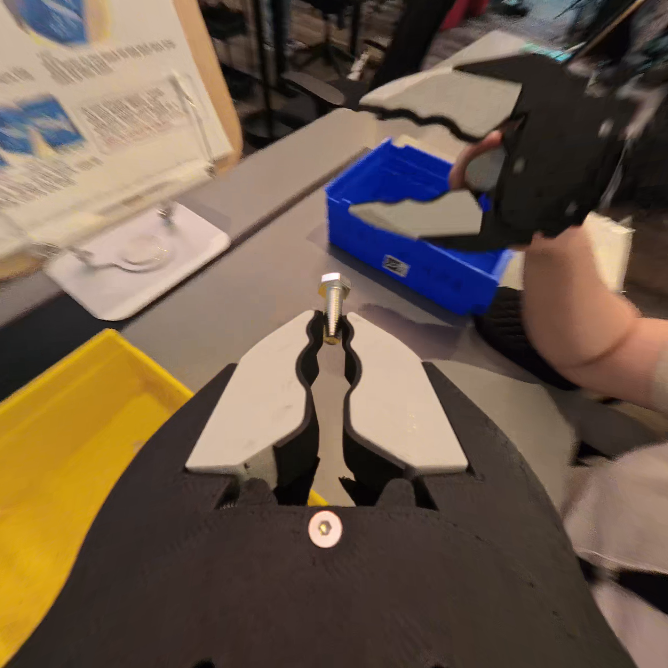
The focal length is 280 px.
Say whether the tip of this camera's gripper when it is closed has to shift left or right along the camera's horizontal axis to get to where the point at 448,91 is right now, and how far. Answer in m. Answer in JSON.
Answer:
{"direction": "right", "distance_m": 0.068}

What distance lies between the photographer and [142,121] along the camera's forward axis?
295mm

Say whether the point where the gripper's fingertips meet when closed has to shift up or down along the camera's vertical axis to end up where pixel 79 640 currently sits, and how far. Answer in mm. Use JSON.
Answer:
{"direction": "down", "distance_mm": 51}

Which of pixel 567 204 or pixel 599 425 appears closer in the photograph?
pixel 567 204

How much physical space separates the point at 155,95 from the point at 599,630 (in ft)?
1.485

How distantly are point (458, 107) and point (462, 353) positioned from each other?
32.7cm

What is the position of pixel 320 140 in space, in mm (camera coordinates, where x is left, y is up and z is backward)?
(32, 464, -671)

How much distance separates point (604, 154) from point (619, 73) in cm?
162.2

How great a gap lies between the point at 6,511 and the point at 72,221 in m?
0.291

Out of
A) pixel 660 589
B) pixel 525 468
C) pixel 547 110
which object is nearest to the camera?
pixel 525 468

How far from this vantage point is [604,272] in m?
0.540

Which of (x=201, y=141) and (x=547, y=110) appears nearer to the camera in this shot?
(x=547, y=110)

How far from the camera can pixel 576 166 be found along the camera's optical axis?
164mm

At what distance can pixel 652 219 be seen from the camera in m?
1.852

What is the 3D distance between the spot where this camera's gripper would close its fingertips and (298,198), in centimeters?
49.7

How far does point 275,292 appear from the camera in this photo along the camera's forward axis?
440 millimetres

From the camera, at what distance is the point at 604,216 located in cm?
70.6

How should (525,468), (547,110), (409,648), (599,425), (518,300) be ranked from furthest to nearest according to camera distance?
1. (599,425)
2. (518,300)
3. (547,110)
4. (525,468)
5. (409,648)

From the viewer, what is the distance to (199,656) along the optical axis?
1.48 inches

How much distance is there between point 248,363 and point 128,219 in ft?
1.056

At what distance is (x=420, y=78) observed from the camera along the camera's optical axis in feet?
0.545

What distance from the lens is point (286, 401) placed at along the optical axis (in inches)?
3.17

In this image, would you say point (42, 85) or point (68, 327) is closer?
point (42, 85)

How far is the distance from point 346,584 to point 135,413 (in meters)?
0.375

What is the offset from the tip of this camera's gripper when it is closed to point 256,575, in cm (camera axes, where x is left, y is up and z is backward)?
(1.2, -4.7, 9.9)

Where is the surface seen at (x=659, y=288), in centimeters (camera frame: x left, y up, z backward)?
(-179.6, 24.9, -154.8)

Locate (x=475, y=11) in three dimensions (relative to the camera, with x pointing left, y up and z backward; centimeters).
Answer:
(-183.7, 420.3, -365.0)
